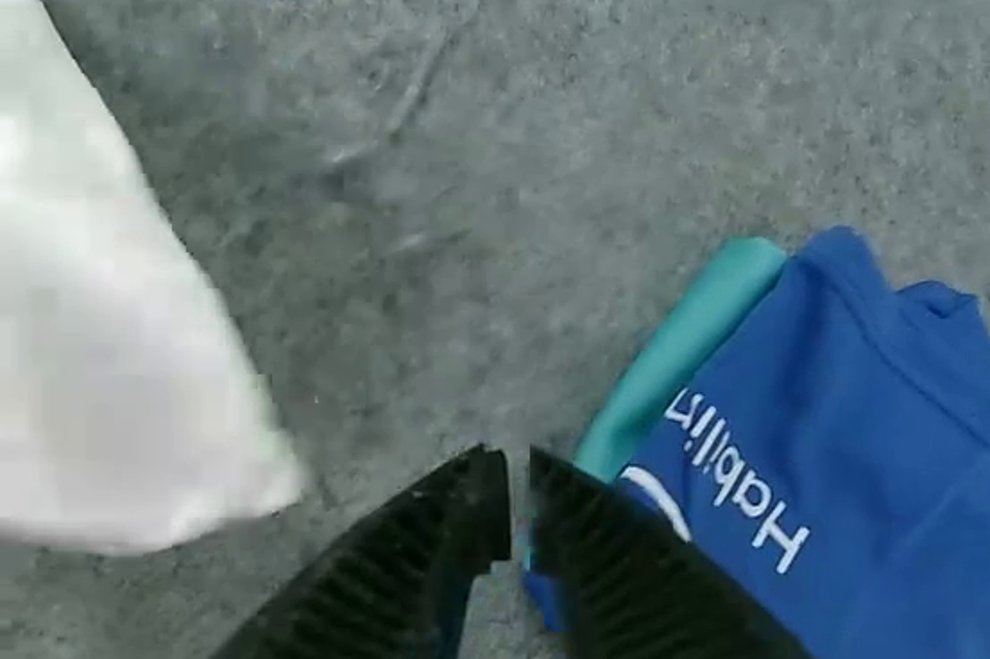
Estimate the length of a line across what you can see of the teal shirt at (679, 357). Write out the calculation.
Physical size ≈ 1.9 cm
Edges: (653, 336), (695, 370)
Apparent size = sqrt((695 - 653)^2 + (370 - 336)^2) = 54 px
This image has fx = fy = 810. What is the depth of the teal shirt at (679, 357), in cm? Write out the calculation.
Depth = focal length * physical size / apparent size = 810 * 1.9 / 54 = 28.5 cm
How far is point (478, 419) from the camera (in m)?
0.267
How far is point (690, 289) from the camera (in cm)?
29.5
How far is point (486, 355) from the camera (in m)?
0.267
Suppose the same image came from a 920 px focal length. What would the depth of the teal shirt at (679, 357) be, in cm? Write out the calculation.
Depth = focal length * physical size / apparent size = 920 * 1.9 / 54 = 32.4 cm
